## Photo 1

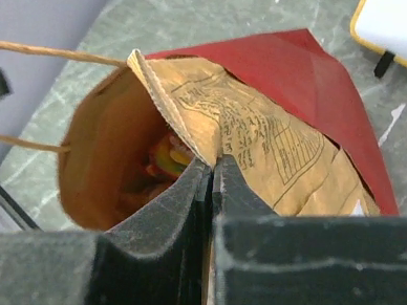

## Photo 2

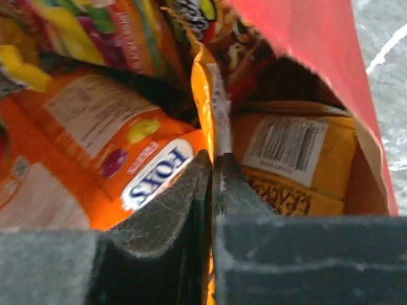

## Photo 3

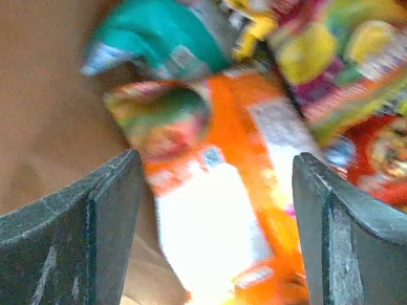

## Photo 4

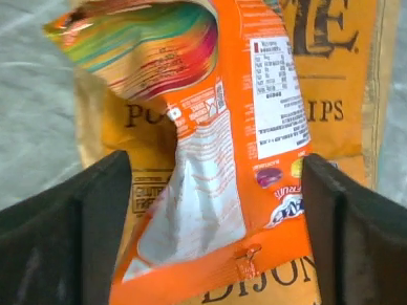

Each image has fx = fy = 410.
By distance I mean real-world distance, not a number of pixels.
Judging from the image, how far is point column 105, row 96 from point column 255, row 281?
approximately 12.4 cm

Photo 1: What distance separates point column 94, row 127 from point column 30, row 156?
approximately 49.7 cm

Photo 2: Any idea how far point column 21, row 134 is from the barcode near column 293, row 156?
approximately 17.2 cm

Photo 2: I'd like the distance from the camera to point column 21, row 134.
approximately 25.7 cm

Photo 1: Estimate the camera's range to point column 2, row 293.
approximately 3.3 cm

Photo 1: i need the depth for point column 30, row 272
approximately 3.4 cm

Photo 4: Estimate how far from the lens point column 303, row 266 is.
approximately 23.3 cm

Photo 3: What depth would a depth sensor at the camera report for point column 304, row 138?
approximately 27.6 cm

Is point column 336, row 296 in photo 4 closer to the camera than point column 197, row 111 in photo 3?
yes

